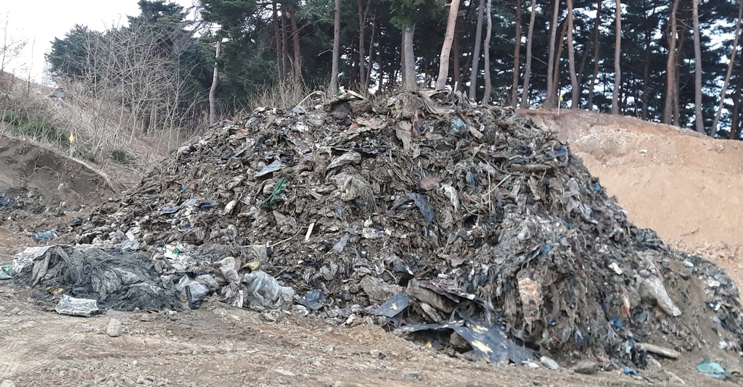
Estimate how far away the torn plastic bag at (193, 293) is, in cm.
425.0
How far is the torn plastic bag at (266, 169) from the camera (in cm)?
628.1
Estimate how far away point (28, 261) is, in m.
4.340
